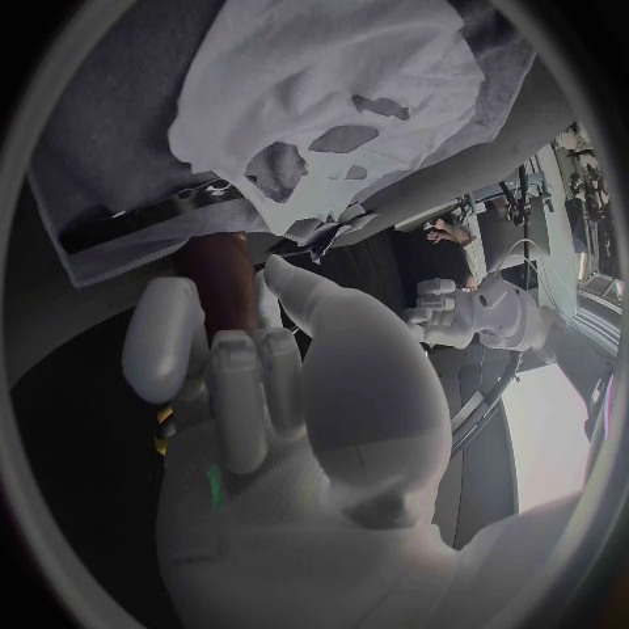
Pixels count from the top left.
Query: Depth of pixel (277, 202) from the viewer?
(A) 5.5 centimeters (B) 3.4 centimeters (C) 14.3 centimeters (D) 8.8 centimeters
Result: C
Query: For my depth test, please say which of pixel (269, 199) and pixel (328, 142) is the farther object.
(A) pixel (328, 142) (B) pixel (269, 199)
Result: B
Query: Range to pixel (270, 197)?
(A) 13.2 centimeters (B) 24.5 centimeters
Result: A
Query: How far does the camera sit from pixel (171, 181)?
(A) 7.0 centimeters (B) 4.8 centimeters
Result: A
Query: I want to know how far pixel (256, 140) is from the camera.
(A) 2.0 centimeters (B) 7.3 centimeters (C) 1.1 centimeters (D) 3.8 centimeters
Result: B
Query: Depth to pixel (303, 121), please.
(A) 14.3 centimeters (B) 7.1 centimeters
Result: B
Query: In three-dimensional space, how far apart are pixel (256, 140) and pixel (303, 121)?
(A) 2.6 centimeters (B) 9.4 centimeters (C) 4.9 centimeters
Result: A
